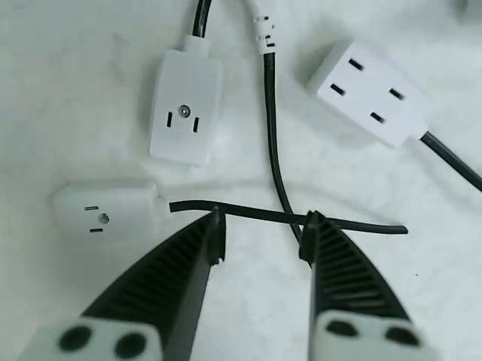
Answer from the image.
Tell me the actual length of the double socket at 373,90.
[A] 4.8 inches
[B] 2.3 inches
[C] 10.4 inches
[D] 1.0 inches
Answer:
B
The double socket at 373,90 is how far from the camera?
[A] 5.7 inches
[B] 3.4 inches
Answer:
A
